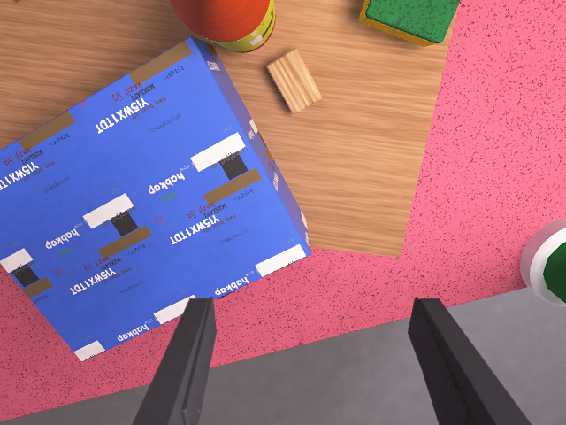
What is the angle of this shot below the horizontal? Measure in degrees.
approximately 71 deg
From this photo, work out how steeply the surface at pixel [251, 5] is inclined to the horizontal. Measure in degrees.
approximately 66 deg
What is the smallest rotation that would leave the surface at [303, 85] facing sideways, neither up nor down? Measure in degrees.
approximately 90 deg
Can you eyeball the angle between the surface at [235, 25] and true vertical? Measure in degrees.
approximately 24 deg
